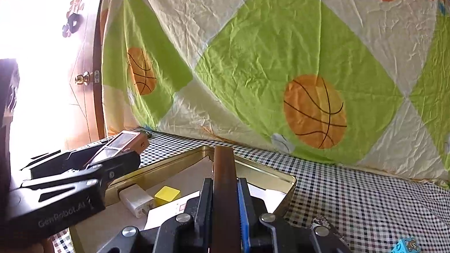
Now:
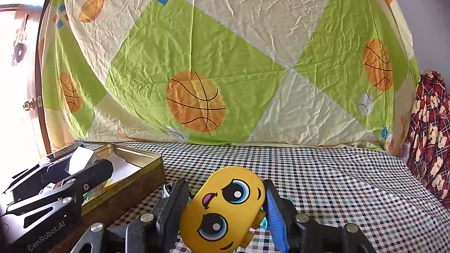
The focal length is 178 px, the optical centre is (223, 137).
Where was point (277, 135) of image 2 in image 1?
[382, 162]
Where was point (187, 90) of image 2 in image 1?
[309, 96]
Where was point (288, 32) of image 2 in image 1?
[407, 57]
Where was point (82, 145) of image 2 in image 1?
[149, 135]
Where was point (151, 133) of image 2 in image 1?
[247, 136]
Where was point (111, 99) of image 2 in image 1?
[199, 87]
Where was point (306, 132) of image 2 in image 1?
[405, 164]
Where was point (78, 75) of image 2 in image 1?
[155, 52]
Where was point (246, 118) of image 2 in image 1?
[362, 141]
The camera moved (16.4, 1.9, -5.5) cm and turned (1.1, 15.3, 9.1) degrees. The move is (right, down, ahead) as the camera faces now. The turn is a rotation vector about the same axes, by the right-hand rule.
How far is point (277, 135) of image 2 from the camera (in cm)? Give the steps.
In image 1: (382, 162)
Lens distortion: too large to triangulate
Depth ≈ 44.7 cm
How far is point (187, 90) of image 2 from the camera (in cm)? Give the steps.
In image 1: (309, 96)
Lens distortion: too large to triangulate
Depth ≈ 43.0 cm
